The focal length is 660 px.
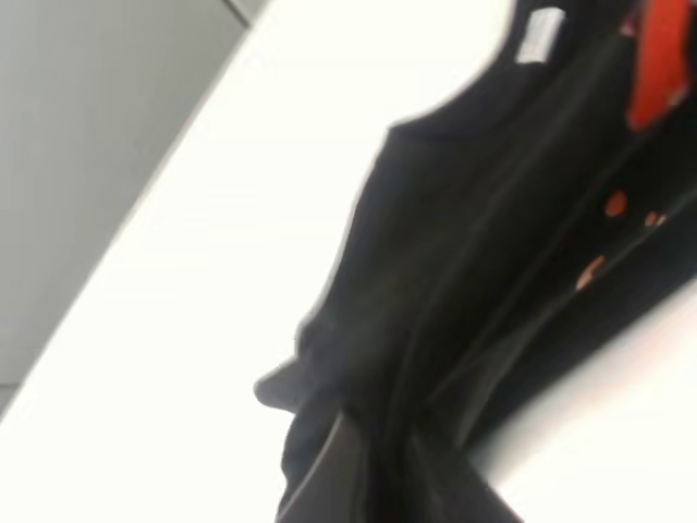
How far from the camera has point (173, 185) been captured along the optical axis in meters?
0.42

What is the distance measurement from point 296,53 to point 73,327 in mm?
221

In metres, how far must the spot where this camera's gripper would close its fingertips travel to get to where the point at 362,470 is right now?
0.03

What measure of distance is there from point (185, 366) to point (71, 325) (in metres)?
0.09

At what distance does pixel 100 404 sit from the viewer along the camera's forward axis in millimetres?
411

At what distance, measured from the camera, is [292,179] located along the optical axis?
39.1 centimetres

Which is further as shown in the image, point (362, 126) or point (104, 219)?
point (104, 219)

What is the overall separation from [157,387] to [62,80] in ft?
0.71

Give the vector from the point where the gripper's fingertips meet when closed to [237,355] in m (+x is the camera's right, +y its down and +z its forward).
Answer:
(-0.072, 0.023, 0.264)

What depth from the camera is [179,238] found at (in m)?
0.41

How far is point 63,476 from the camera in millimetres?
411

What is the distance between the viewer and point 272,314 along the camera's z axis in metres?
0.38

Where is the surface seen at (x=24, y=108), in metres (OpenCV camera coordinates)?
(-0.217, -0.103, 0.438)

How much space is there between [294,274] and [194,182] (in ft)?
0.30

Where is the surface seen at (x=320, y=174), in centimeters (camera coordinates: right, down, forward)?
(-2.0, -5.3, 38.6)

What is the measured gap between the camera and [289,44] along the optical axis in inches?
16.00

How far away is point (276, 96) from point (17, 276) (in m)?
0.22

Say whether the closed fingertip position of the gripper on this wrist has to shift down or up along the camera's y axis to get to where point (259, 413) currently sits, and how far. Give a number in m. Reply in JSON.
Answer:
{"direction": "down", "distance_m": 0.054}

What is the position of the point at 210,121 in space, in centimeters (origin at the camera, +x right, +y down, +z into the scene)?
(-9.0, -9.0, 41.4)

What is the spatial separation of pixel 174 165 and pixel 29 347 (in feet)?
0.57

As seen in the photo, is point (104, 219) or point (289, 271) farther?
point (104, 219)

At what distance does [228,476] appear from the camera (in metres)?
0.38

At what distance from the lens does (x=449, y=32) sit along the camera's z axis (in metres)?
0.37

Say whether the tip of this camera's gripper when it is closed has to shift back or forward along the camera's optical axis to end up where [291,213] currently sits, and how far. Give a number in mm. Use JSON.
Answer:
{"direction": "forward", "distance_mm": 264}
